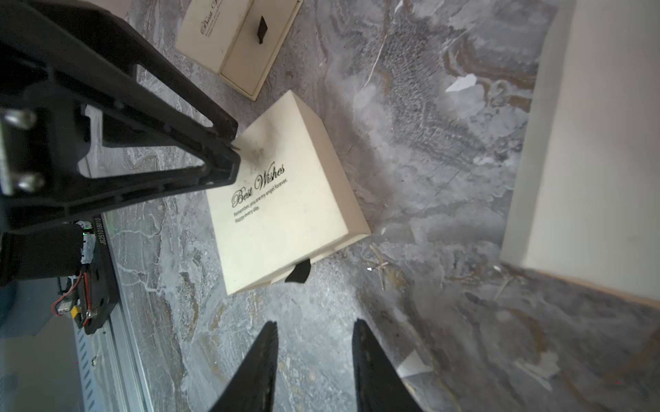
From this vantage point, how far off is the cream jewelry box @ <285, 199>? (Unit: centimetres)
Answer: I'd say 11.6 cm.
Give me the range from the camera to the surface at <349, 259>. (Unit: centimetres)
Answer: 13.3 cm or so.
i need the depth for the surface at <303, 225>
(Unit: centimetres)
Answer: It's about 10.9 cm away.
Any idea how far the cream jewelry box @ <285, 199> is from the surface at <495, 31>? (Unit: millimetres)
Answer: I get 126 mm.
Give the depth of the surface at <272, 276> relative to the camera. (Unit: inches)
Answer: About 4.9 in from the camera.
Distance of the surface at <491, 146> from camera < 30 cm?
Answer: Yes.
